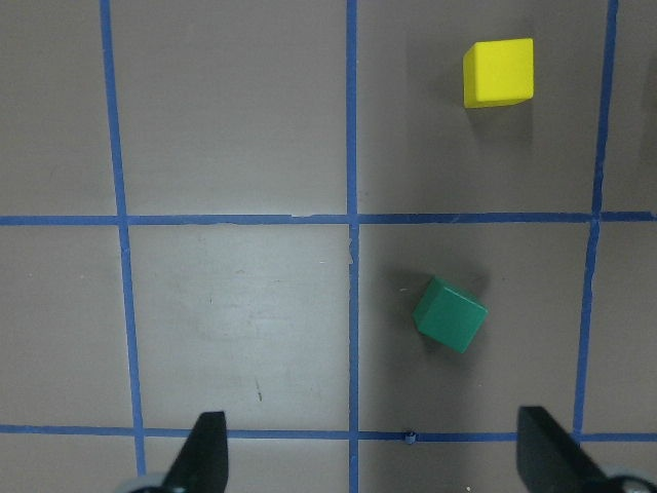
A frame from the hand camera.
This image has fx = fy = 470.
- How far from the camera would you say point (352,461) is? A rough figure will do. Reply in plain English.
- The distance from the camera to point (352,461) comes out to 530 mm.
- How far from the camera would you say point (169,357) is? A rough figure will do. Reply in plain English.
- The distance from the camera to point (169,357) comes out to 518 mm.
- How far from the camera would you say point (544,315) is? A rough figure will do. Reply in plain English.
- The distance from the camera to point (544,315) comes out to 494 mm.
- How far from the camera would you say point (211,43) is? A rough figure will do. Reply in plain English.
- The distance from the camera to point (211,43) comes out to 462 mm.
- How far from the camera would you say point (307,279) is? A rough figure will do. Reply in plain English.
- The distance from the camera to point (307,279) comes out to 497 mm.
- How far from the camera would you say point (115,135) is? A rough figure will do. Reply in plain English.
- The distance from the camera to point (115,135) comes out to 480 mm.
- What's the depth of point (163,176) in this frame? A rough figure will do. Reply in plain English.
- Relative to the camera, point (163,176) sits at a depth of 485 mm.
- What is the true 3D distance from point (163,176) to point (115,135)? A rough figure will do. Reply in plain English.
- The Euclidean distance from point (163,176) to point (115,135) measures 63 mm.
